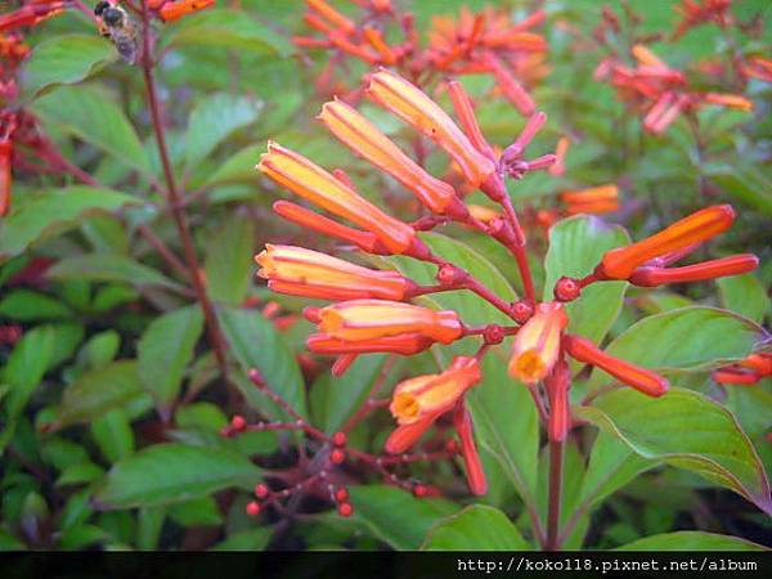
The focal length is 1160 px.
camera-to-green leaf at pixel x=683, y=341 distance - 18.2 cm
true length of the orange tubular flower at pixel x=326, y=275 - 2.1 cm
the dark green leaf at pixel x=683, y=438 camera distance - 17.1 cm
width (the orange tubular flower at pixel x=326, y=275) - 0.6 cm
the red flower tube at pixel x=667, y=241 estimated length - 2.0 cm
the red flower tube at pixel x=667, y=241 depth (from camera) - 15.8 cm
